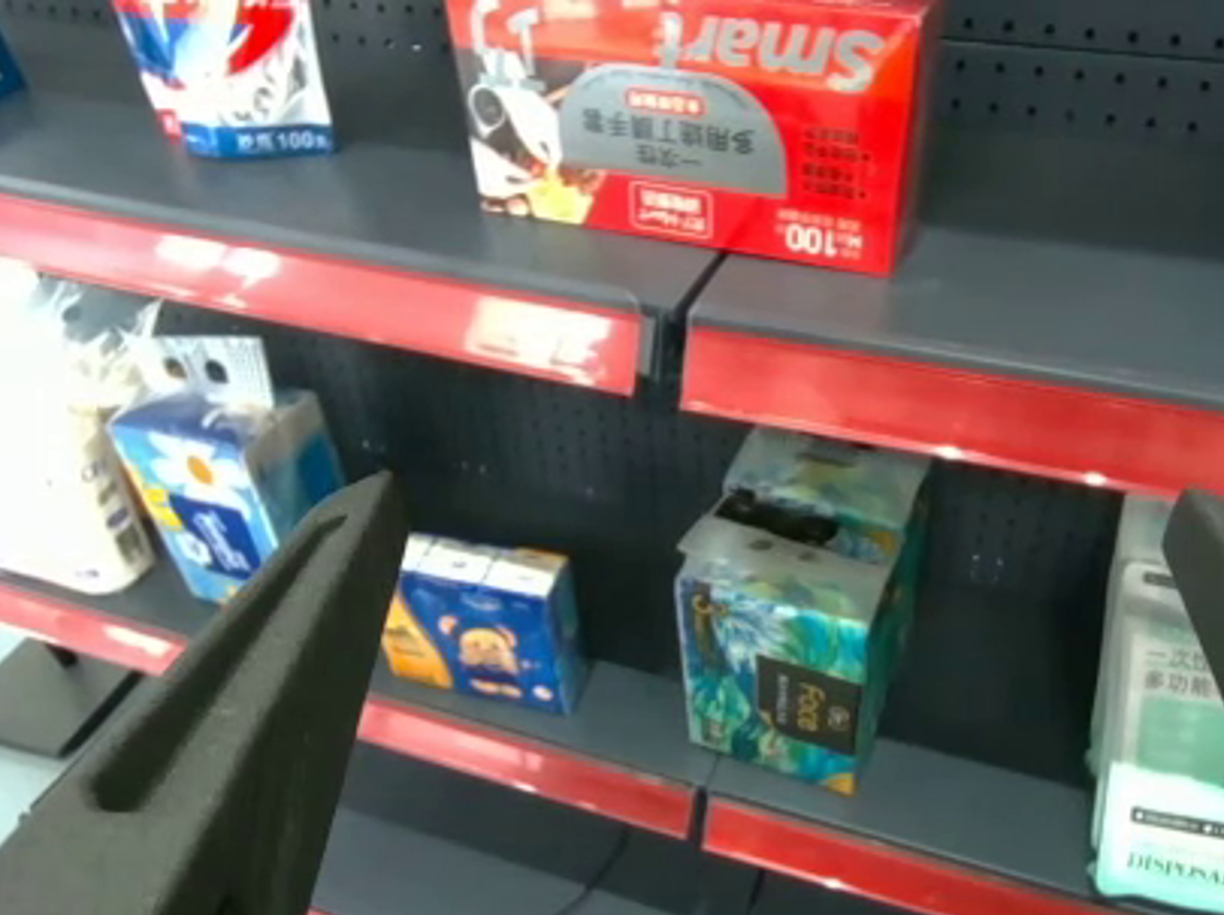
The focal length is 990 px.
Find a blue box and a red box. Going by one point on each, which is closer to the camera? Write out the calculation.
Blue box: pixel (231, 463), depth ≈ 71.1 cm
Red box: pixel (702, 122), depth ≈ 47.5 cm
Depths: 47.5 < 71.1
Answer: red box
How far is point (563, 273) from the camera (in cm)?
48.9
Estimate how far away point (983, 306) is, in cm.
47.0
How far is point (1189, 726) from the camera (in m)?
0.670
